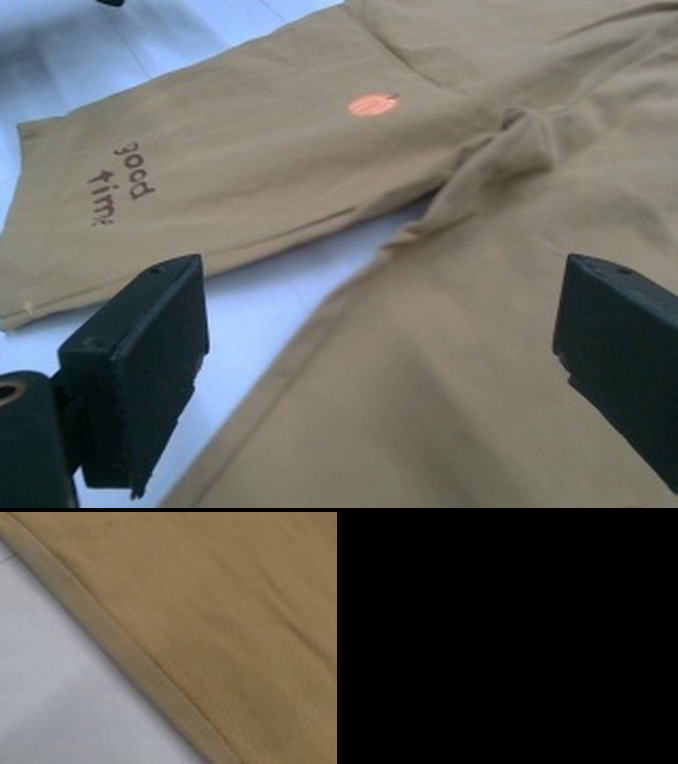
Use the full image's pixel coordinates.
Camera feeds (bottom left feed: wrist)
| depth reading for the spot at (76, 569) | 158 millimeters |
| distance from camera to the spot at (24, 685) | 142 millimeters |
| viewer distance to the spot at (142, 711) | 146 millimeters |
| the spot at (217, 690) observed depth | 152 millimeters |
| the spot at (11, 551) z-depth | 160 millimeters |
